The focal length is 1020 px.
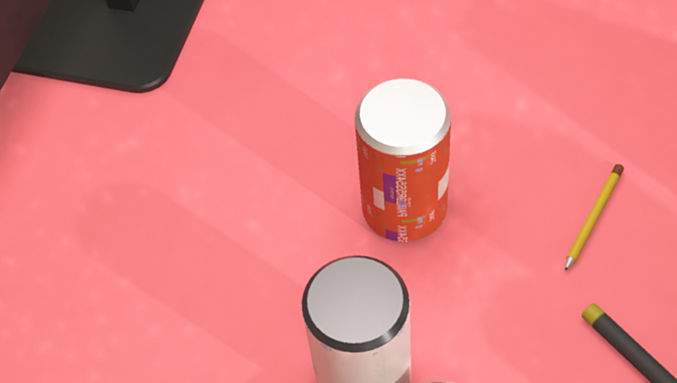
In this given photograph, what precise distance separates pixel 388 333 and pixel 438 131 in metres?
0.152

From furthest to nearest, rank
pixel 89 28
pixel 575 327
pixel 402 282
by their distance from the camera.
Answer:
pixel 89 28
pixel 575 327
pixel 402 282

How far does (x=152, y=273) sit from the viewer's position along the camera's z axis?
780 mm

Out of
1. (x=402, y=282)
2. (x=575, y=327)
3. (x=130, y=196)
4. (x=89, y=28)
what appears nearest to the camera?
(x=402, y=282)

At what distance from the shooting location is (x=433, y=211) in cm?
75.4

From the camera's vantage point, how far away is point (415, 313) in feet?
2.450

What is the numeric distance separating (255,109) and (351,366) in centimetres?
30.7

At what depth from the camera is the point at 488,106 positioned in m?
0.848

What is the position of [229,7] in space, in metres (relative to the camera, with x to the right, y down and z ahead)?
(-0.099, -0.167, 0.929)

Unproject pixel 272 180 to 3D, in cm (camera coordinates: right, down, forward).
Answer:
(-5.3, -0.9, 82.0)

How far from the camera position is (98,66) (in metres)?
0.886

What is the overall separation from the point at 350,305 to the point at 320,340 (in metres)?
0.028

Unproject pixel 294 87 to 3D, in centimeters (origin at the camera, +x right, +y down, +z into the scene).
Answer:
(-3.8, -8.9, 87.2)

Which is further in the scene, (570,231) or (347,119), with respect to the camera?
(347,119)

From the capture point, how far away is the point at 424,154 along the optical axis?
0.685m

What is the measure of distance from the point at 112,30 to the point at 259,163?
198 millimetres

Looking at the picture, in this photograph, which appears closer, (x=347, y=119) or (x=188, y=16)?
(x=347, y=119)

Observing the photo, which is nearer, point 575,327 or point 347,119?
point 575,327

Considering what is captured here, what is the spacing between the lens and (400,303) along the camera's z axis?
61.6cm

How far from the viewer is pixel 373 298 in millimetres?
619

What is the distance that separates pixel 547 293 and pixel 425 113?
0.167 m

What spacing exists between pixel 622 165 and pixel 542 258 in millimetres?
104

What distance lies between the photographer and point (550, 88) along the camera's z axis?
85.4cm
